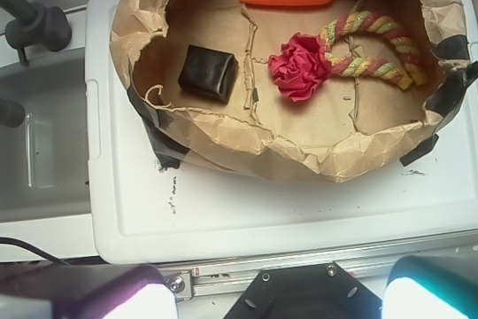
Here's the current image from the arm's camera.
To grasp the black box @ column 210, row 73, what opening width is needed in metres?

0.050 meters.

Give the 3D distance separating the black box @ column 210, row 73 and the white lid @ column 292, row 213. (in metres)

0.151 meters.

